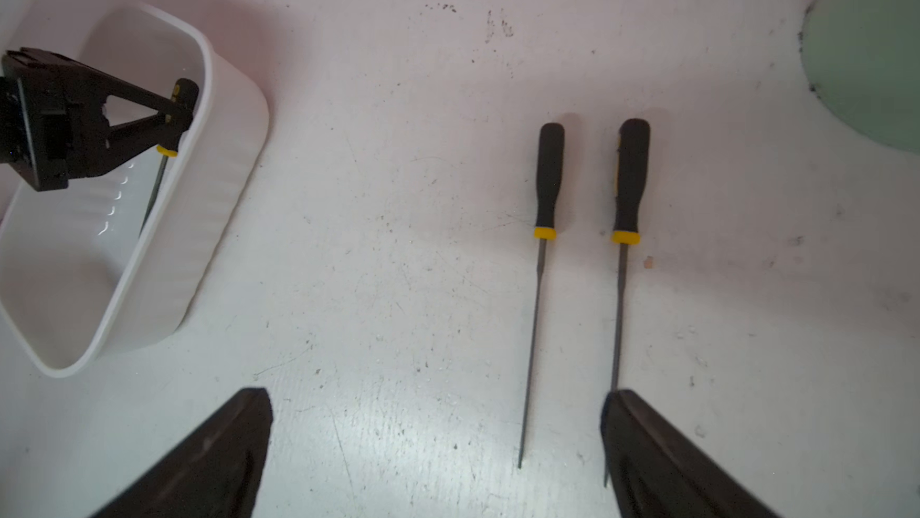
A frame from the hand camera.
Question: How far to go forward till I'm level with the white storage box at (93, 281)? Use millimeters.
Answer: Something like 199 mm.

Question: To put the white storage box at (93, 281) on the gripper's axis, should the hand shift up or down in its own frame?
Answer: Move down.

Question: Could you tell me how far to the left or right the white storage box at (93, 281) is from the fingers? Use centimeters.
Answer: Something like 32.7 cm to the left.

